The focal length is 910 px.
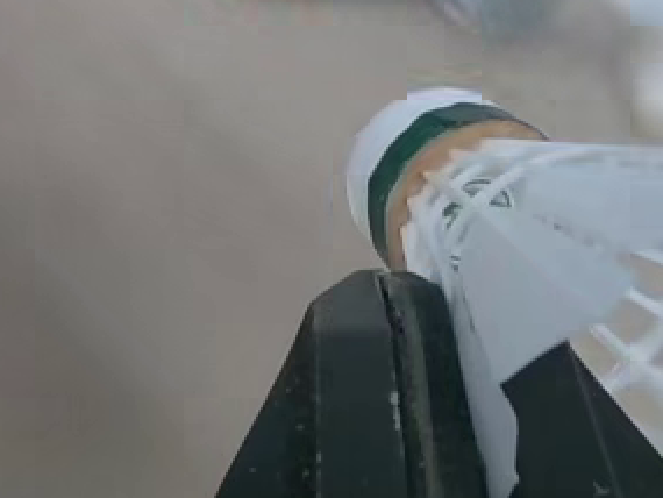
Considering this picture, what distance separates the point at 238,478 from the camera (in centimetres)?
6.6

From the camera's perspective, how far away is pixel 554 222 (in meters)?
0.087

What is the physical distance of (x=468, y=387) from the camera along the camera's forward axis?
7.0 cm

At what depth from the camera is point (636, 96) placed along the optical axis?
17.20 inches

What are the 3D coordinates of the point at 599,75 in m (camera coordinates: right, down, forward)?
(0.136, -0.088, 0.462)

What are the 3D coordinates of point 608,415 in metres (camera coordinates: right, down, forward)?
(0.020, 0.012, 0.068)

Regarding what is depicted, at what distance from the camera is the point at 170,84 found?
12.78 inches

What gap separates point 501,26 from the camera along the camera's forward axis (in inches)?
17.18

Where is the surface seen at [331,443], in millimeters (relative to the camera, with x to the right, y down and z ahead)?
(0, 13, 64)

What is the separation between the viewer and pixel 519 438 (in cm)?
6.5

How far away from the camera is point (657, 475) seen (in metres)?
0.065

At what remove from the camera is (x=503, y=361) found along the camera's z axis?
0.072m
